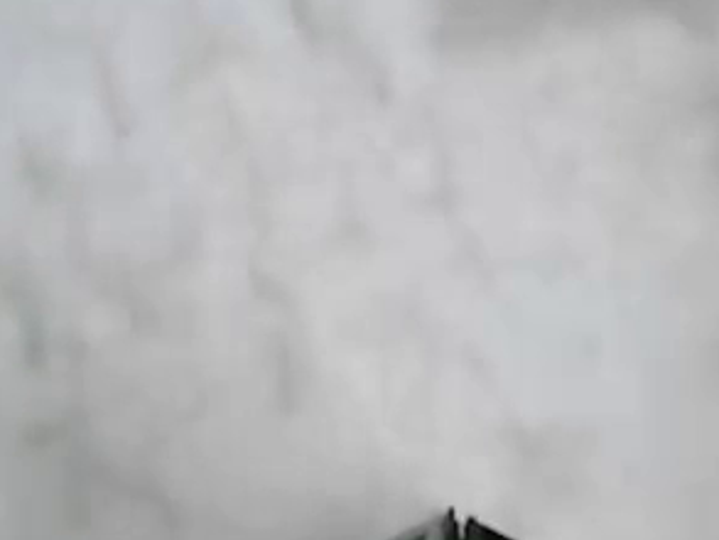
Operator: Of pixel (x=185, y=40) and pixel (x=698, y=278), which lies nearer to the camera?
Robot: pixel (x=698, y=278)
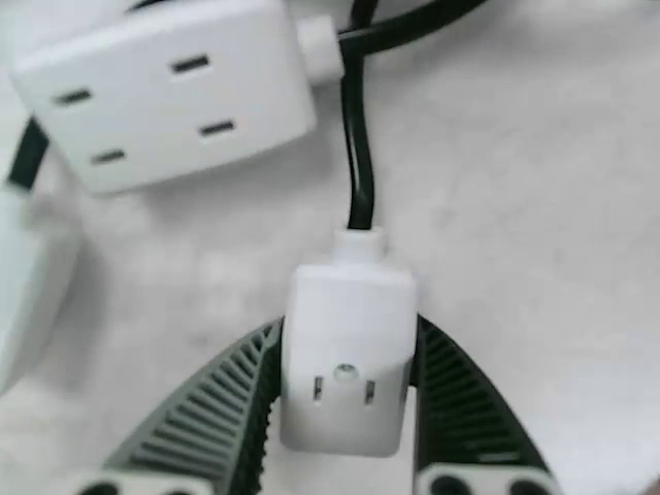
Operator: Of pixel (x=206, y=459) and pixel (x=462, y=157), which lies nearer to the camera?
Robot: pixel (x=206, y=459)
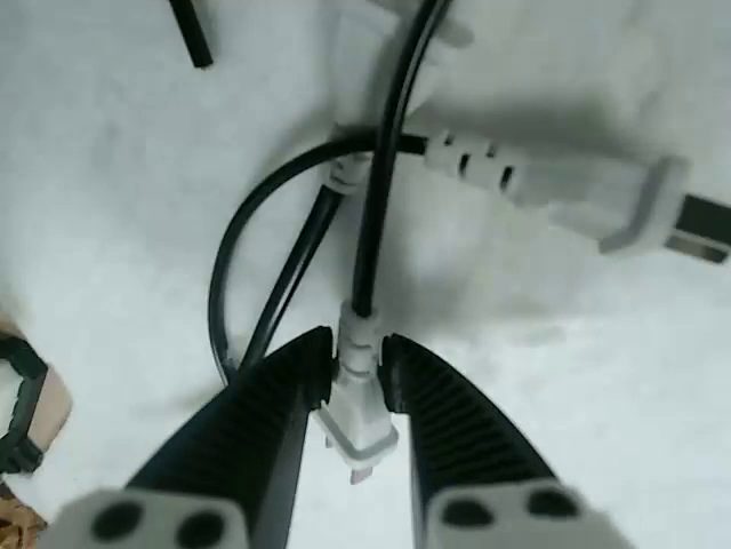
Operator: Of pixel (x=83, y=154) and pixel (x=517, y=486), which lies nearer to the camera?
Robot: pixel (x=517, y=486)
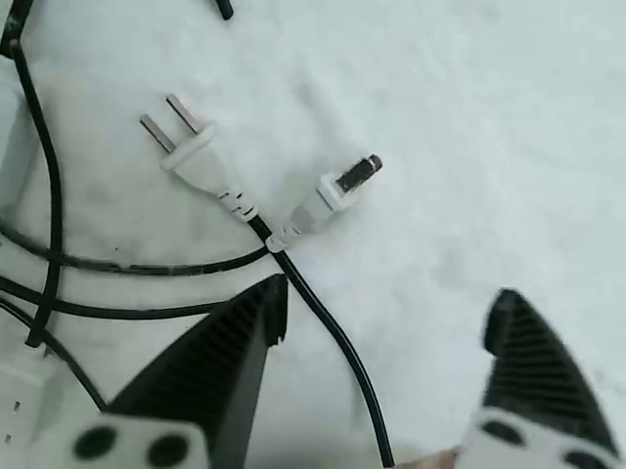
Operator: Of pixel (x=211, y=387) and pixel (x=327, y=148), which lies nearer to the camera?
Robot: pixel (x=211, y=387)
